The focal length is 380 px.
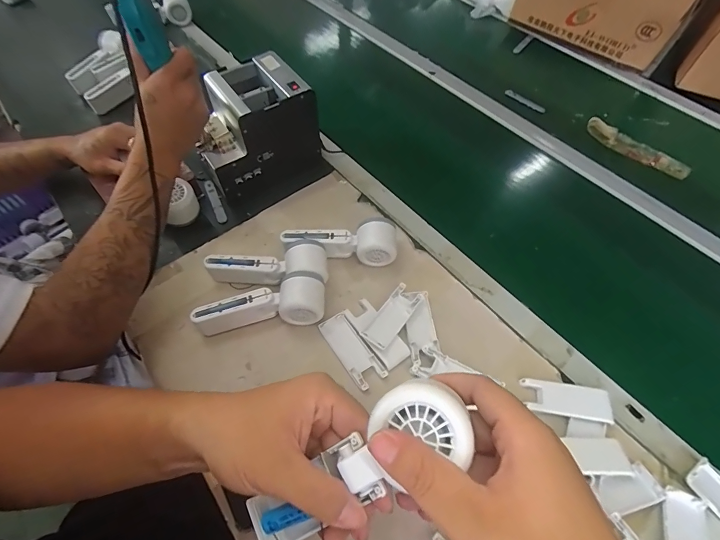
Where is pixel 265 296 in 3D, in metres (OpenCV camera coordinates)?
(-0.122, 0.034, 0.494)

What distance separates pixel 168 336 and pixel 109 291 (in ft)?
0.37

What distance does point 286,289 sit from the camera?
1.621 ft

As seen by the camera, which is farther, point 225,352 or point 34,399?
point 225,352

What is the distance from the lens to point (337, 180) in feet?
2.20

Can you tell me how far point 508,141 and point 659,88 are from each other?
733 millimetres

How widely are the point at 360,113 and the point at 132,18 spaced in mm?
1197

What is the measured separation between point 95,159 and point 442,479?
0.64 metres

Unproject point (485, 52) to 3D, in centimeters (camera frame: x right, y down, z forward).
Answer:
(34.8, -60.6, 105.7)

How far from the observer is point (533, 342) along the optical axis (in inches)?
19.96

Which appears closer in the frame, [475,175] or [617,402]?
[617,402]

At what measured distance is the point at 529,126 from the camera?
966mm

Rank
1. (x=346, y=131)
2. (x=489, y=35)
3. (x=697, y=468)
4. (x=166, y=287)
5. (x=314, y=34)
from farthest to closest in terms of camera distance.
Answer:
(x=346, y=131) → (x=314, y=34) → (x=489, y=35) → (x=166, y=287) → (x=697, y=468)

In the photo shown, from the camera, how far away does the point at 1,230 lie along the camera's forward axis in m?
1.24

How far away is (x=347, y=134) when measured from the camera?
1.59m

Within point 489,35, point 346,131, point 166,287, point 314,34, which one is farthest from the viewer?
point 346,131

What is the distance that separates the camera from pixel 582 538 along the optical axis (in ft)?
0.54

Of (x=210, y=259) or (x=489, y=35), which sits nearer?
(x=210, y=259)

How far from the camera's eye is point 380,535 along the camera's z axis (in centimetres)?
38.9

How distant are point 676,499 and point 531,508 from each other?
358 millimetres

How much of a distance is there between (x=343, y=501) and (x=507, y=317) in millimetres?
383

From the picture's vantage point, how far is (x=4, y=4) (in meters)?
0.98

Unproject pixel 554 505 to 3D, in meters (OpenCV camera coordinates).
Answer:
(0.089, 0.108, 0.172)
